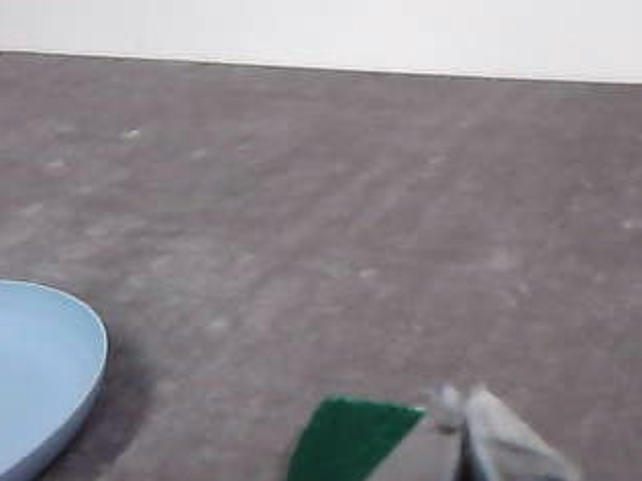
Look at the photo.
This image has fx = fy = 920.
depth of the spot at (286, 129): 0.747 m.
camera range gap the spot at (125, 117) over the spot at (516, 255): 0.299 m.
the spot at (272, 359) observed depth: 0.450 m.
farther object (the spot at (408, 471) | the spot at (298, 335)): The spot at (298, 335).
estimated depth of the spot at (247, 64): 0.932 m.
